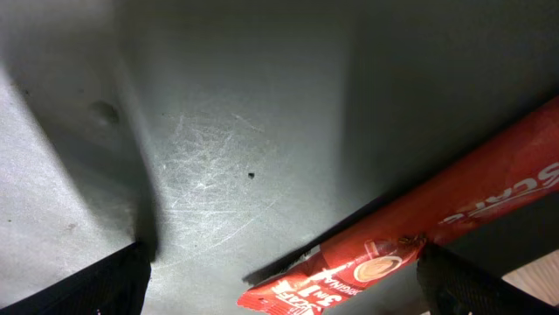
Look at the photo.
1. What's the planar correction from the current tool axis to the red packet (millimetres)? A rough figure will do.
61 mm to the right and 35 mm up, then it's aligned.
